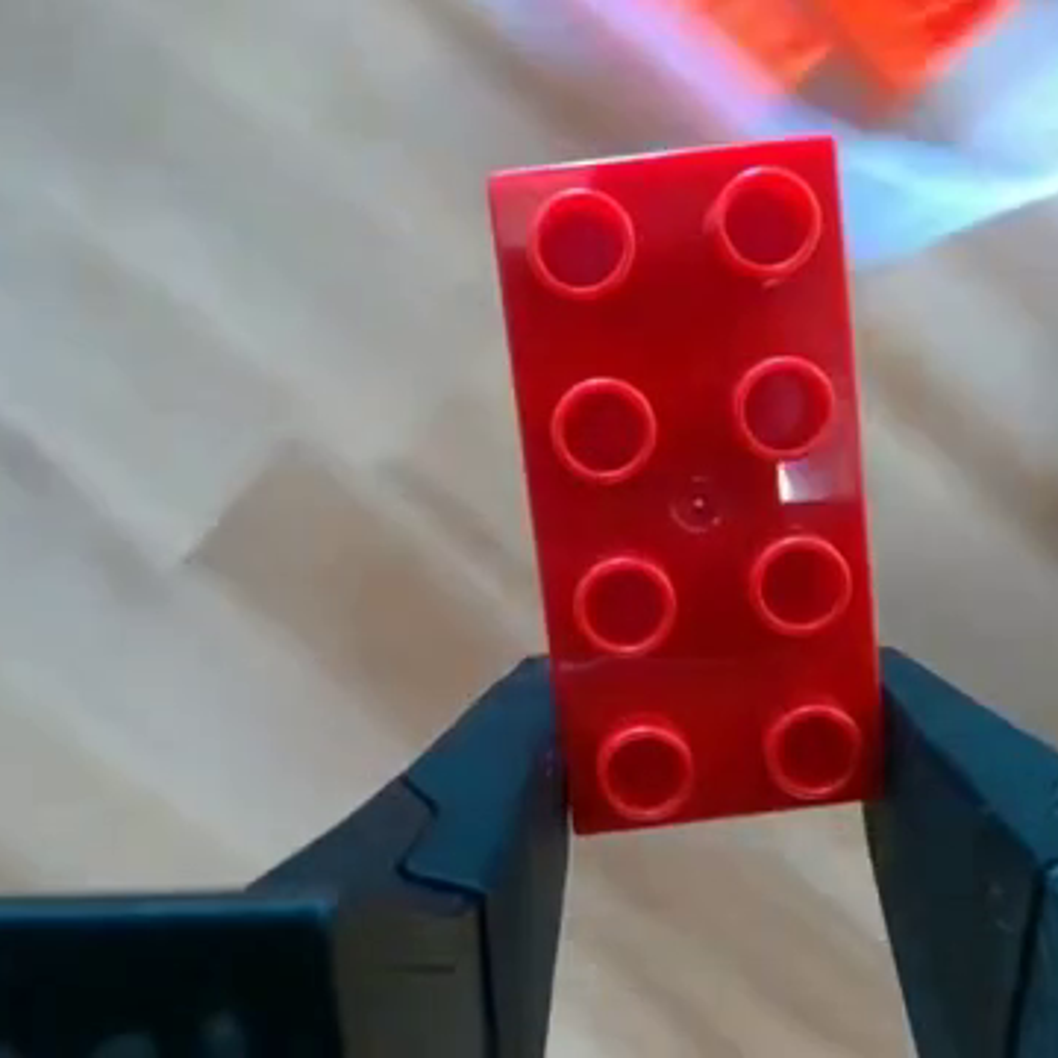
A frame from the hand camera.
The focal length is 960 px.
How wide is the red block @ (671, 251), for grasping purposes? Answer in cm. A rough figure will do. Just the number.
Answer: 3
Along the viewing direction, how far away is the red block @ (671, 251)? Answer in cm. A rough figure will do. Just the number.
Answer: 8
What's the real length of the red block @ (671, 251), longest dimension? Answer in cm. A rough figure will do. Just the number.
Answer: 6
